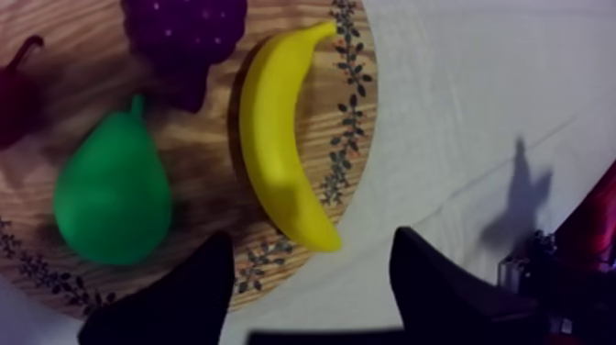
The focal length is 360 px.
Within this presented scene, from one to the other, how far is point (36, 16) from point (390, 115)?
286 millimetres

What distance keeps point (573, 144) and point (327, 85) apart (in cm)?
45.5

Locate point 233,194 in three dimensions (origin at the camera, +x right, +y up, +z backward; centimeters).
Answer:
(-5.2, -1.3, -24.3)

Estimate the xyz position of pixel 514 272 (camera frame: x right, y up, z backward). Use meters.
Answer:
(0.255, -0.119, -0.372)

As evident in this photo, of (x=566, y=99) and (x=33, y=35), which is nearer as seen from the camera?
(x=33, y=35)

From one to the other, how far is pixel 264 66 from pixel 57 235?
0.18 meters

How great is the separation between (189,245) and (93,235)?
0.263 ft

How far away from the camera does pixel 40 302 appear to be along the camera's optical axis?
18.6 cm

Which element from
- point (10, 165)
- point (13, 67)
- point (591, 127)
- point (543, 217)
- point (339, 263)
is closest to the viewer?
point (13, 67)

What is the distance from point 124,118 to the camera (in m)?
0.18

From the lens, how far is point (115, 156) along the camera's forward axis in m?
0.17

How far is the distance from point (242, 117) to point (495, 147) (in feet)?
0.93

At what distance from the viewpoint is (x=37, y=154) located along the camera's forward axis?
0.18m

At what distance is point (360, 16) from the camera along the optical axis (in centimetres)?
24.8

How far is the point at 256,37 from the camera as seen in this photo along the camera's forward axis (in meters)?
0.23

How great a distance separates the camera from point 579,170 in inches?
18.44

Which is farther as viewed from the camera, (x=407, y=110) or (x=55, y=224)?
(x=407, y=110)

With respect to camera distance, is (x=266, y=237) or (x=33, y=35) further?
(x=266, y=237)

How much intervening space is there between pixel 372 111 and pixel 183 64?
14.2 centimetres

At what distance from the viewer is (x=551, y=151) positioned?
0.41 metres

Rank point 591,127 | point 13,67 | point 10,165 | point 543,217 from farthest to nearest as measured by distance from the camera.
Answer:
point 591,127
point 543,217
point 10,165
point 13,67

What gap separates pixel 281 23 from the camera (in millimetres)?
238

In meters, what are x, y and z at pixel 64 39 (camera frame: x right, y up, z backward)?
(-0.163, 0.091, -0.185)
